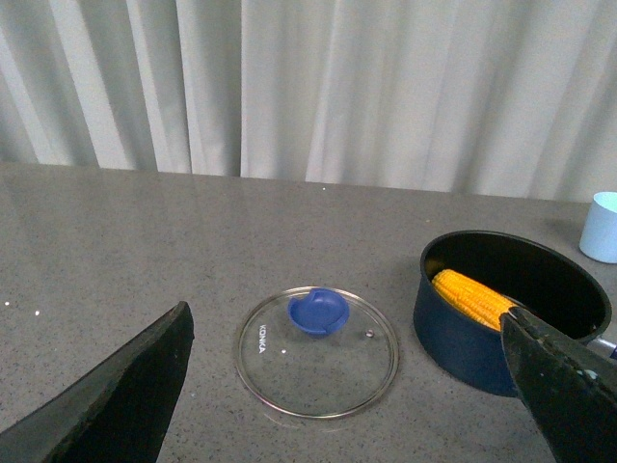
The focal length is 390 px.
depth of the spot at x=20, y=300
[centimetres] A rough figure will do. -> 46
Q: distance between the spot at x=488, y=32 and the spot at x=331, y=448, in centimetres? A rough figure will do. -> 61
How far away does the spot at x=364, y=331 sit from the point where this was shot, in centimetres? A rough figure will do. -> 42
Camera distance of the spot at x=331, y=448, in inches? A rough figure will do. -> 12
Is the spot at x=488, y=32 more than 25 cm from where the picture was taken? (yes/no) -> Yes
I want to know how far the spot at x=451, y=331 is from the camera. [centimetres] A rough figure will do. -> 35
